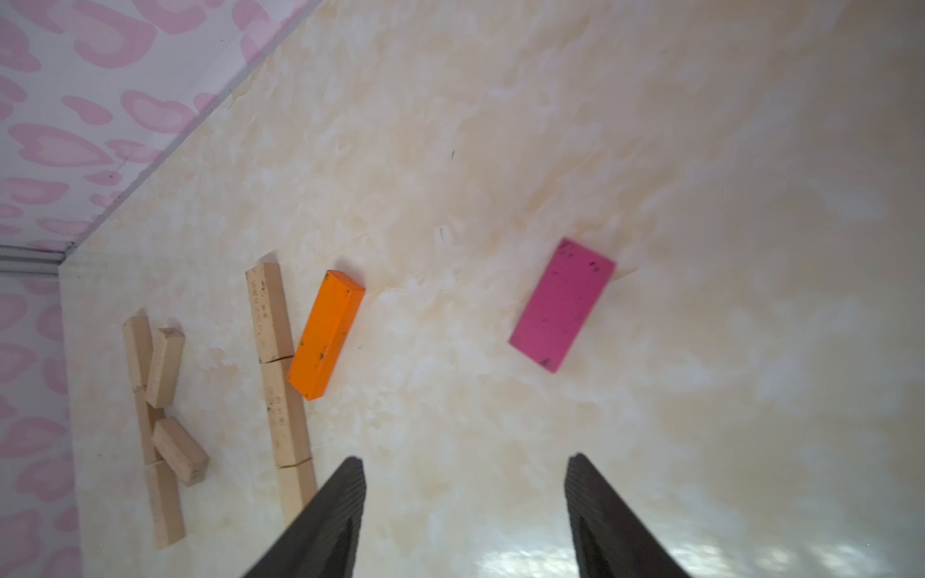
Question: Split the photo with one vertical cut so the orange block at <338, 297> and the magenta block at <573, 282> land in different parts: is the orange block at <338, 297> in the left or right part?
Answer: left

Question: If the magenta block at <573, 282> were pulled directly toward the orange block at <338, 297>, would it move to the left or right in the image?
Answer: left

